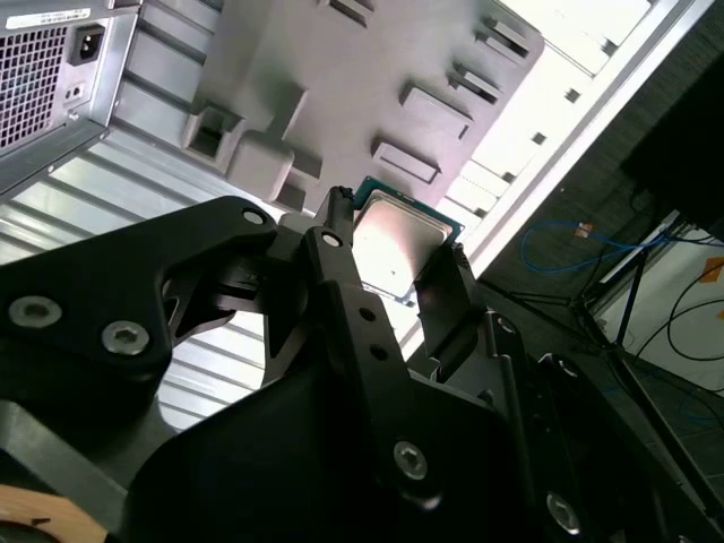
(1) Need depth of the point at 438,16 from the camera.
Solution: I'd estimate 31.6 centimeters.
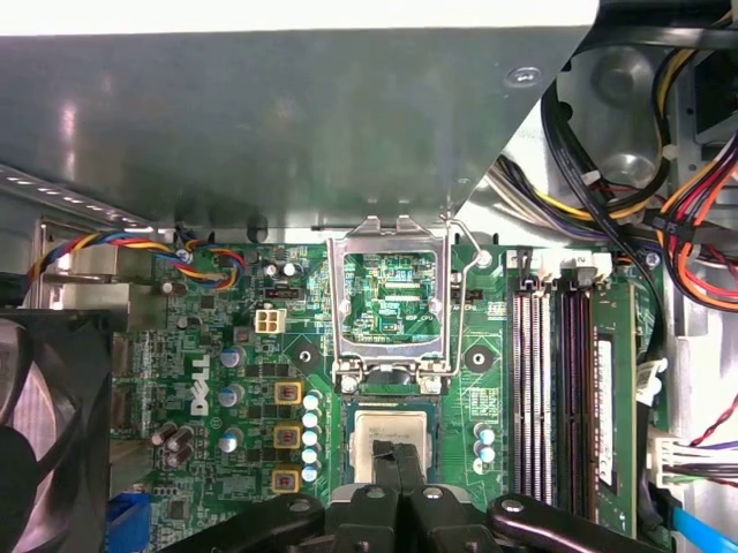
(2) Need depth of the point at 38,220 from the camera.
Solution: I'd estimate 16.2 centimeters.
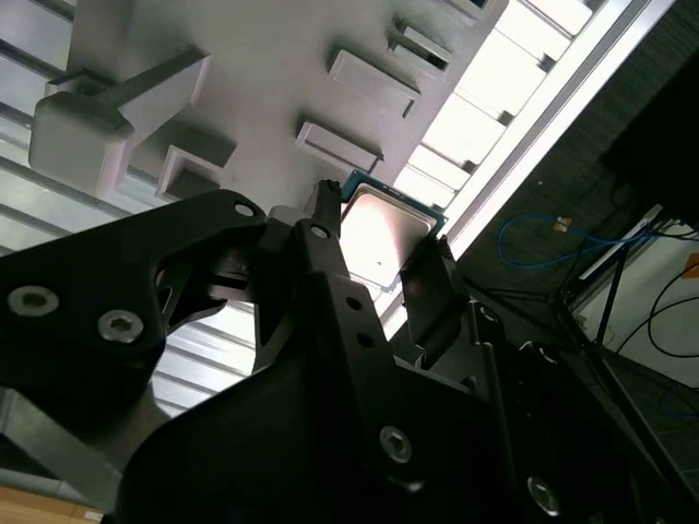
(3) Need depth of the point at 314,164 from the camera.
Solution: I'd estimate 29.8 centimeters.
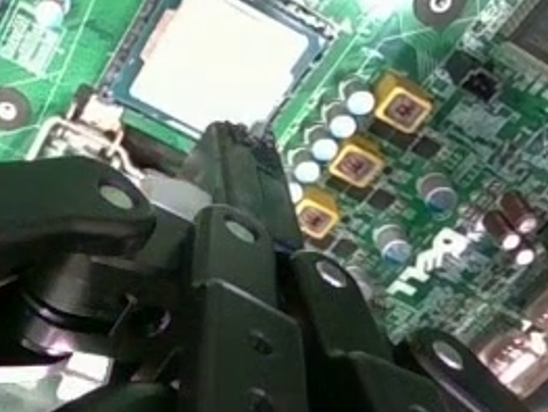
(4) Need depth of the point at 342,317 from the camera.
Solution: I'd estimate 12.1 centimeters.
